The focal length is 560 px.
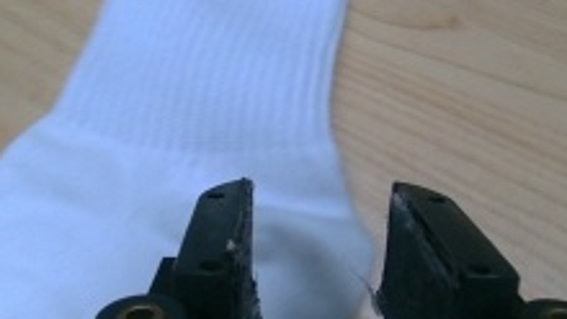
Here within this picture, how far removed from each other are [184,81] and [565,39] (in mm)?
113

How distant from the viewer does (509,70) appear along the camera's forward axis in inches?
6.45

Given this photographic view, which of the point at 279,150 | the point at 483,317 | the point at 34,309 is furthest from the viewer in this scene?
the point at 279,150

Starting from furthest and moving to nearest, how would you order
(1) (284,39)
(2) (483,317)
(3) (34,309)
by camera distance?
(1) (284,39) > (3) (34,309) > (2) (483,317)

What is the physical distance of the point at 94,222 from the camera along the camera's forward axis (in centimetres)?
13.0

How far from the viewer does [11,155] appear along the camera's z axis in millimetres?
140

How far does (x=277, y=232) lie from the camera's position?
0.126 metres

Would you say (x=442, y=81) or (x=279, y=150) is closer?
(x=279, y=150)

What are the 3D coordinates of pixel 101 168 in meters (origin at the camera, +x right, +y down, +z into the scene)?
(-0.045, 0.002, 0.138)

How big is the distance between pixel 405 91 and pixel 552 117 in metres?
0.040

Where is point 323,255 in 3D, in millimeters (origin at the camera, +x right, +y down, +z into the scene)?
(9, 22, 125)

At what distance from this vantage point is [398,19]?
17.5 centimetres

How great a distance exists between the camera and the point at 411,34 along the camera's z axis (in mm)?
171

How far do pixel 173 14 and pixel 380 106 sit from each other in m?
0.065

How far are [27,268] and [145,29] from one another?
7.5 centimetres

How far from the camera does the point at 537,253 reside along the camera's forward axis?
132mm

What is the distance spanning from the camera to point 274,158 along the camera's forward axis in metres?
0.138

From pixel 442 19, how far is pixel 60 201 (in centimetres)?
12.2

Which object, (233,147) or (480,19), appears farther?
(480,19)

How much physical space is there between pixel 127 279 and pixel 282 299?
3.5 centimetres

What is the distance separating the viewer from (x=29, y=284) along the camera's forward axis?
4.78 inches

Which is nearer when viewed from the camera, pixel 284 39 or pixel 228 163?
pixel 228 163

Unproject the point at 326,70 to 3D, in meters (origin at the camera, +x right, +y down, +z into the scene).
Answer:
(0.011, -0.024, 0.156)
